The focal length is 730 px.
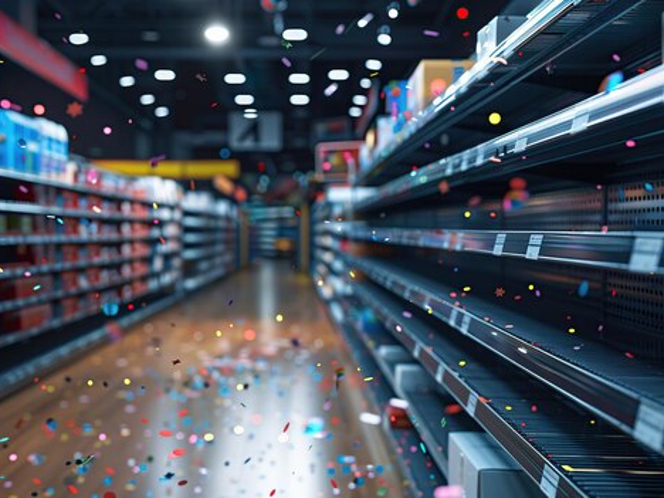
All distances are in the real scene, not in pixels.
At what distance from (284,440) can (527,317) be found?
1.90 meters

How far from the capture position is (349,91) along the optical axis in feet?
42.5

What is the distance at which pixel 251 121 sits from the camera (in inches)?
504

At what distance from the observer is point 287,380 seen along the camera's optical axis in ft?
18.8

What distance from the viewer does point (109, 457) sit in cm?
377

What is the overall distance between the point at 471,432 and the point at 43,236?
4450 mm

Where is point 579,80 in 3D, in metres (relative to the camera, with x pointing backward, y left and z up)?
(-2.50, -0.85, 0.58)

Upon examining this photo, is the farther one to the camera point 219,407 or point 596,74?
point 219,407

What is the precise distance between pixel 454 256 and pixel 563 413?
9.03 feet

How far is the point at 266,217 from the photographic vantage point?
1464 inches

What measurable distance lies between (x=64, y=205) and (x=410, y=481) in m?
4.94

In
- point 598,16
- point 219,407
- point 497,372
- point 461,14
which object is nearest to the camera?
point 598,16

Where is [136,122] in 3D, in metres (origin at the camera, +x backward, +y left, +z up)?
(-14.97, 3.94, 2.55)

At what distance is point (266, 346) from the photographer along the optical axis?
7.56 metres

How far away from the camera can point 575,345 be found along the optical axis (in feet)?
6.62

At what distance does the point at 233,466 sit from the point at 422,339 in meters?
1.13

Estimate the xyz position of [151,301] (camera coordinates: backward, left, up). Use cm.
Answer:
(-1157, 283, -82)

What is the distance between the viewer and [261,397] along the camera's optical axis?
16.9 feet

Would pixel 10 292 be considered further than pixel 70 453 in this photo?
Yes

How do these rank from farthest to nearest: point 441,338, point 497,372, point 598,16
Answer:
point 441,338, point 497,372, point 598,16

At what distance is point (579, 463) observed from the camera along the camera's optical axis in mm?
1778

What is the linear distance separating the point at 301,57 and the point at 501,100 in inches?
263

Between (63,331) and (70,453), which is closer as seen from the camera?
(70,453)
